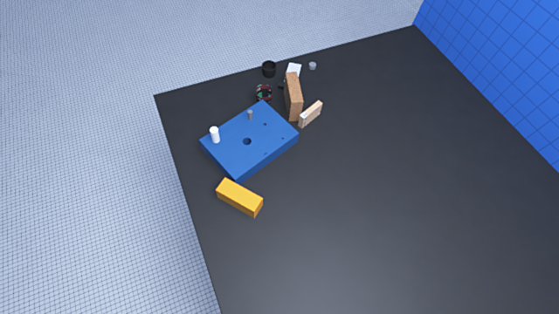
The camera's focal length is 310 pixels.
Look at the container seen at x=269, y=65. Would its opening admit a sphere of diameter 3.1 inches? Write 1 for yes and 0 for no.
0

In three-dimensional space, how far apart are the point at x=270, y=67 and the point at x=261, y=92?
4.9 inches

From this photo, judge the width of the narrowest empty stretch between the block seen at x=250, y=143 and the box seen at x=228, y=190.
0.3 inches

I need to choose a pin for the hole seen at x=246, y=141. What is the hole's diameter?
0.9 inches

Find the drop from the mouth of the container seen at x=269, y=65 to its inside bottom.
1.1 inches

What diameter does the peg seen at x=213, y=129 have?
0.8 inches

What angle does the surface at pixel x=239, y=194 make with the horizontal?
0 deg

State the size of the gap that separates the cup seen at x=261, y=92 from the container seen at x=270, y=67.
2.9 inches

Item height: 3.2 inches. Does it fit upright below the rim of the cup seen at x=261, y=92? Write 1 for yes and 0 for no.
0

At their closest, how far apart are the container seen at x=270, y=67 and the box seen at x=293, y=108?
2.7 inches

